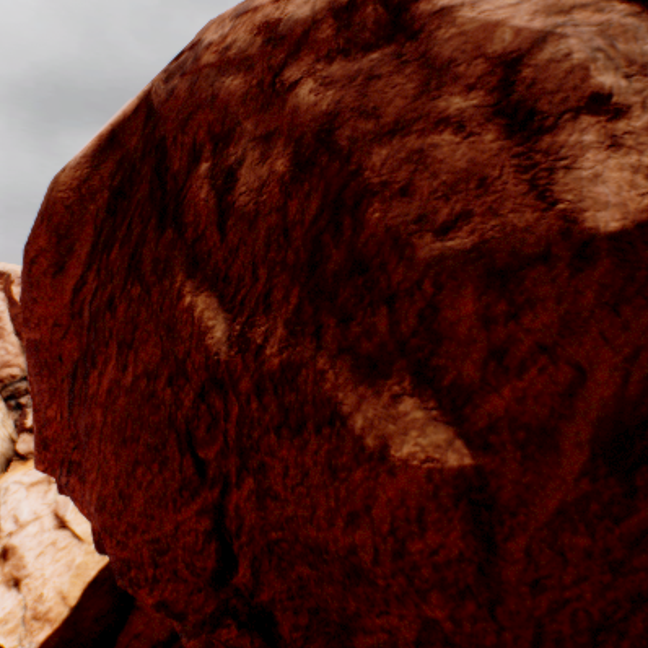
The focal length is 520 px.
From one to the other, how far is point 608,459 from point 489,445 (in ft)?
2.18

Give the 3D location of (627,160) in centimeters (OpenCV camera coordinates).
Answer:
(197, -109, 361)

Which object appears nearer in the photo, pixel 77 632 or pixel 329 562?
pixel 329 562

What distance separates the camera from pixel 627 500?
3.49 meters

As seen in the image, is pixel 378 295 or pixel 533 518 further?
pixel 378 295

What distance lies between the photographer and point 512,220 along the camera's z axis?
367cm

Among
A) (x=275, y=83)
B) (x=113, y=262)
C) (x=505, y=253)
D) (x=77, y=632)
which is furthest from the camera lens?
(x=77, y=632)

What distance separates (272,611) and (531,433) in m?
3.61

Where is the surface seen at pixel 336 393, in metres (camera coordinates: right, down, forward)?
(0.07, 0.52, 4.14)

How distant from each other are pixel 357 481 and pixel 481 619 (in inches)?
46.0

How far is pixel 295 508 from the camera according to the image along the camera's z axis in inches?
183

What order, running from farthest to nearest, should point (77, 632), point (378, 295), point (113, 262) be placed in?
1. point (77, 632)
2. point (113, 262)
3. point (378, 295)

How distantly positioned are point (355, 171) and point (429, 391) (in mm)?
1897

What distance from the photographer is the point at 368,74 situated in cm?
458

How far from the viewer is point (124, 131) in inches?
252

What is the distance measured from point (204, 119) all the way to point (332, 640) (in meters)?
5.52

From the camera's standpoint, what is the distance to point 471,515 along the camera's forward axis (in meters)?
3.74

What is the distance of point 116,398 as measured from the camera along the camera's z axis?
6108 millimetres

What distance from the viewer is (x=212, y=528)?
5327mm

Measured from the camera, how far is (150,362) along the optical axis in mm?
5522

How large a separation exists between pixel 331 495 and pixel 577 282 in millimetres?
2327

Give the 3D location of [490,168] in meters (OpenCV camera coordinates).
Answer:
(1.17, -1.13, 3.82)

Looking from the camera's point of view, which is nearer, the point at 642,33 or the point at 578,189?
the point at 578,189
